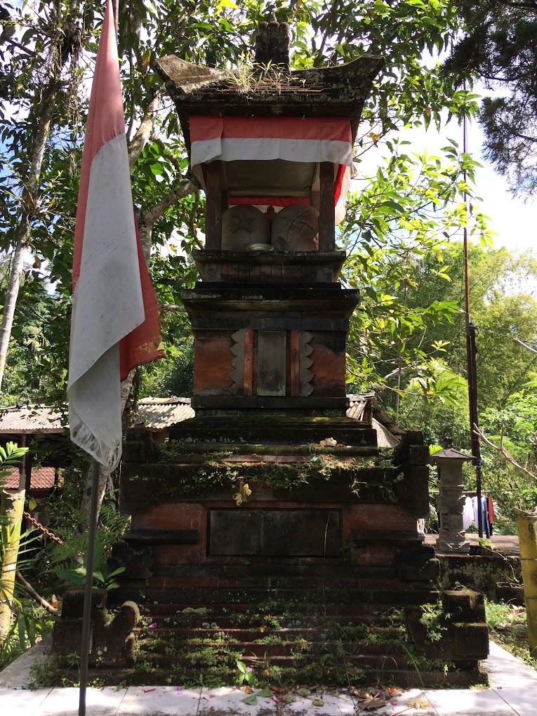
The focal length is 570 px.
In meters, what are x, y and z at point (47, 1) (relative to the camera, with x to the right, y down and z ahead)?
(-2.75, -4.43, 7.06)

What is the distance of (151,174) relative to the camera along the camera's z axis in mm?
9156

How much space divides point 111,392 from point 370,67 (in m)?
3.94

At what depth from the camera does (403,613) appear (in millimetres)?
4035

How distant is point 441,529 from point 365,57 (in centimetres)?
628

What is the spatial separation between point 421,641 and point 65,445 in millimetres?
6883

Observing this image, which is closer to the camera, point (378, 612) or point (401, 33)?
point (378, 612)

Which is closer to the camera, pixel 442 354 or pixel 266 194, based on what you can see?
pixel 266 194

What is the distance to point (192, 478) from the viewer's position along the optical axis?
433 centimetres

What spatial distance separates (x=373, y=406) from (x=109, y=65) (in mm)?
4081

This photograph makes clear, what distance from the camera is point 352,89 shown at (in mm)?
5312

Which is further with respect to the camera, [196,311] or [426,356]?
[426,356]

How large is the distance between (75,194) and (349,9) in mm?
4824

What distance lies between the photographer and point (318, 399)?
202 inches

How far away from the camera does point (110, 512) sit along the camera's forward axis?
559cm

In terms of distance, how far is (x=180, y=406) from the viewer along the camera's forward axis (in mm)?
16812

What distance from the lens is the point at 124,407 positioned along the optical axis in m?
8.26

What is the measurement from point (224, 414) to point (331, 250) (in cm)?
185

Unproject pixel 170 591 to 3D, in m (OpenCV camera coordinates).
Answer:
(-0.72, 1.71, 4.17)

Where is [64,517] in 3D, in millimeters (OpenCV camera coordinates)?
(-3172, 2480, 8828)

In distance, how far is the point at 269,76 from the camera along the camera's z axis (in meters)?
5.61

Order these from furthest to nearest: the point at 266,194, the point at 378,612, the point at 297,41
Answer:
the point at 297,41 → the point at 266,194 → the point at 378,612

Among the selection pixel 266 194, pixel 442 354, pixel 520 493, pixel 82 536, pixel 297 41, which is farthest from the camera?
pixel 442 354
